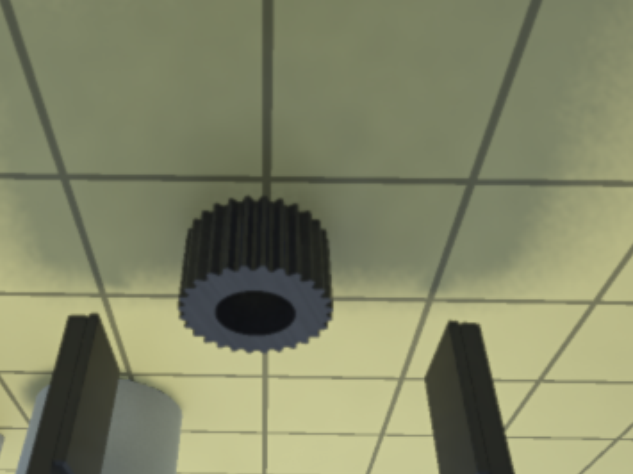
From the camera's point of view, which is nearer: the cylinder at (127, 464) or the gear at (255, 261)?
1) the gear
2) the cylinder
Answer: 1
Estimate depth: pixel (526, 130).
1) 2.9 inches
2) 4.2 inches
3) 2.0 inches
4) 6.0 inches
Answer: 2
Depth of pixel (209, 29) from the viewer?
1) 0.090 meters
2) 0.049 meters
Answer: 1
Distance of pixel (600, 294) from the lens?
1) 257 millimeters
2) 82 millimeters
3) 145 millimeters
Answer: 3
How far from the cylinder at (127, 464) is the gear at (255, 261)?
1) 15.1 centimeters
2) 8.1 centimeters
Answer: 2
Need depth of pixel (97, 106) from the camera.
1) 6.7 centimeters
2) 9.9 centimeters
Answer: 2
